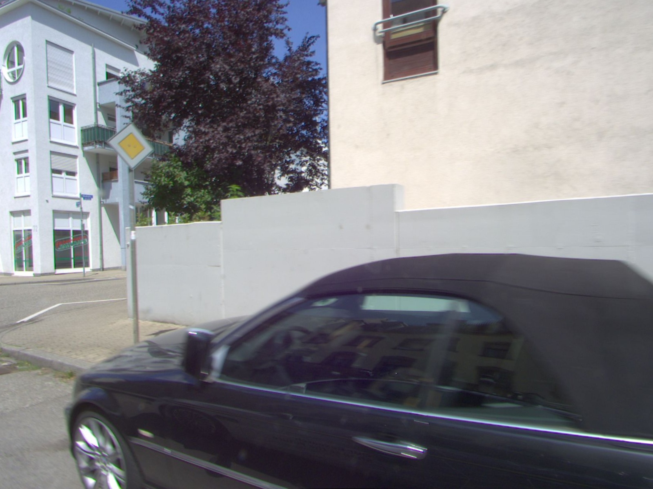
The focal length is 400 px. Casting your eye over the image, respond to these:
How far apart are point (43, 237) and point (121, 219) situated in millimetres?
3710

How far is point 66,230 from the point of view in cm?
2670

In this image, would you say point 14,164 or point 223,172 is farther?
point 14,164

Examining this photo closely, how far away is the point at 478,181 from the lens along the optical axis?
6.24 metres

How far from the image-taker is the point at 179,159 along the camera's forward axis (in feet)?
30.3

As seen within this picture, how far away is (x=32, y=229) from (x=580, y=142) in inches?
1131

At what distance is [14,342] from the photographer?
653 cm

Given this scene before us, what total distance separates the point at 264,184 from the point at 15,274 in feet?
59.6

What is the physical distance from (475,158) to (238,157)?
4802 millimetres

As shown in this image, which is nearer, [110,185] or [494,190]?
[494,190]

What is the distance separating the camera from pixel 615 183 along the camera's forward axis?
5.40 meters

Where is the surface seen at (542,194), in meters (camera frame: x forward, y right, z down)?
(5.84, 3.23, -0.72)

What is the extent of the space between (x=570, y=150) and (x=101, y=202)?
24.9 meters

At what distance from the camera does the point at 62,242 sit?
22374mm

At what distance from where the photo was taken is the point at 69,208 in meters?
22.7

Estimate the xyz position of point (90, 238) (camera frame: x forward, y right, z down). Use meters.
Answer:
(23.73, -13.46, -0.34)

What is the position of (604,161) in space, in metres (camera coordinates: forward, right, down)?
(5.46, 3.92, -1.13)

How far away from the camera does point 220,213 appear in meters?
7.96

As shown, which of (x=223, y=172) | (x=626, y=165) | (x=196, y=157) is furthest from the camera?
(x=196, y=157)

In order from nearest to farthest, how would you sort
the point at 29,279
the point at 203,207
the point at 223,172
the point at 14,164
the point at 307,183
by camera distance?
the point at 203,207, the point at 223,172, the point at 307,183, the point at 29,279, the point at 14,164

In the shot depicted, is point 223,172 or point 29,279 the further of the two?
point 29,279

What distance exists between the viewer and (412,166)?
6.75 metres

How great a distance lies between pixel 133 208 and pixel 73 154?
401 centimetres
